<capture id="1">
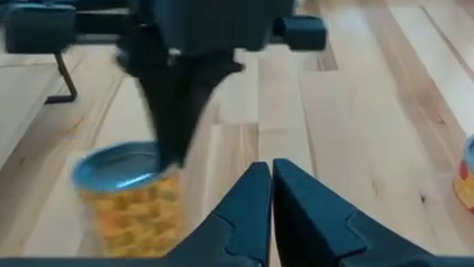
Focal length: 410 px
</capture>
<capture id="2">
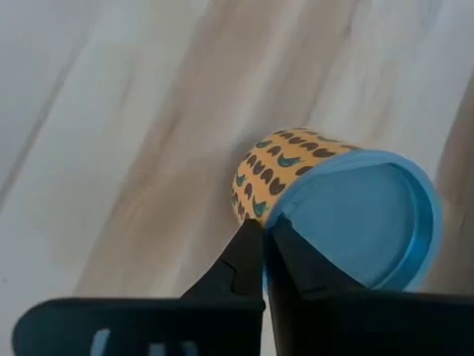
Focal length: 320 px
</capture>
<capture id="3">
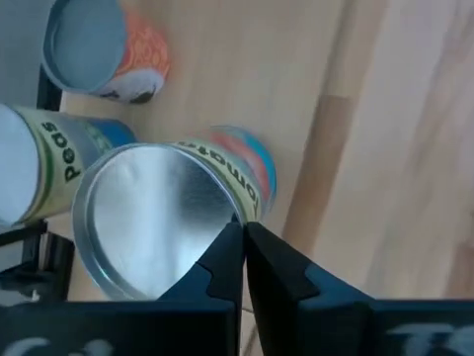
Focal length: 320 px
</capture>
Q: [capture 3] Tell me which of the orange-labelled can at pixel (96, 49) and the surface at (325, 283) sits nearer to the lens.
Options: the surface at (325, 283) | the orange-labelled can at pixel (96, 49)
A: the surface at (325, 283)
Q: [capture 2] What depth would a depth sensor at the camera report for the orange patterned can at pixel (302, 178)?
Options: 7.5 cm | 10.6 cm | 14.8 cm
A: 10.6 cm
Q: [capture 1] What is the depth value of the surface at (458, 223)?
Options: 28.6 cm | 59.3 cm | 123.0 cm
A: 28.6 cm
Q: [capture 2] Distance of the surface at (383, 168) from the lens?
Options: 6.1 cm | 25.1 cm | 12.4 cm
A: 12.4 cm
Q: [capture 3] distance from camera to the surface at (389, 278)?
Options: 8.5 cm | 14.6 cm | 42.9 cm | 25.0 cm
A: 25.0 cm
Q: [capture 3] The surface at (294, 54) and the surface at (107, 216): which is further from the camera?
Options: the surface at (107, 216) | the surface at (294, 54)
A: the surface at (294, 54)
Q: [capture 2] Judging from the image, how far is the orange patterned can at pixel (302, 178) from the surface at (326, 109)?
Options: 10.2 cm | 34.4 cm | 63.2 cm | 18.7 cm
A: 10.2 cm
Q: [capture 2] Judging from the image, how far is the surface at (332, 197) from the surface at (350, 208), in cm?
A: 0.9 cm
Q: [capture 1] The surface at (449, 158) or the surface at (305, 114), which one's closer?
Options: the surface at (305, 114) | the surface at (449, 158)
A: the surface at (449, 158)
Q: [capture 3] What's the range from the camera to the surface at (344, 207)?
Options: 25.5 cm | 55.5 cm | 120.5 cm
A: 25.5 cm
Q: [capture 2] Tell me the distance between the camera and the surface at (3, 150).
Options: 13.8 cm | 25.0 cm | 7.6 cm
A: 13.8 cm
